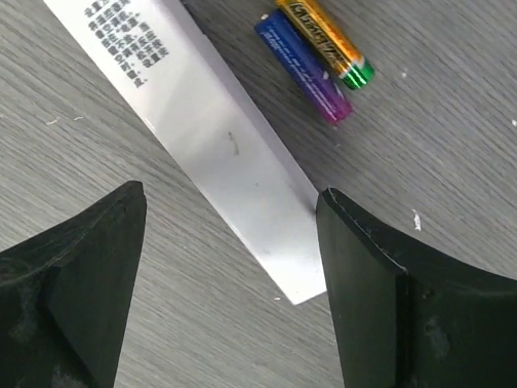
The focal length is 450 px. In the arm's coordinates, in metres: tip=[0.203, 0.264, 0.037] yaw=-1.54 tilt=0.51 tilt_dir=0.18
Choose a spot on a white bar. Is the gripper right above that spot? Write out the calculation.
White bar: at (181, 90)
Spot straight below the gripper: (229, 193)
Gap right in the picture ≈ -0.014 m
Gap up in the picture ≈ 0.035 m
Picture right, in the arm's axes = (cos(yaw), sin(yaw)) = (cos(-1.54), sin(-1.54)) = (0.031, -1.000)
Picture up, in the arm's axes = (-sin(yaw), cos(yaw)) = (1.000, 0.031)
Move = gap right * picture right + gap up * picture up = -0.014 * (0.031, -1.000) + 0.035 * (1.000, 0.031) = (0.035, 0.015) m
Goal = tip + move = (0.203, 0.264) + (0.035, 0.015) = (0.238, 0.279) m
Distance to move = sqrt(0.035^2 + 0.015^2) = 0.038 m
Lined up (within 0.02 m)? 0.038 >= 0.02, so no
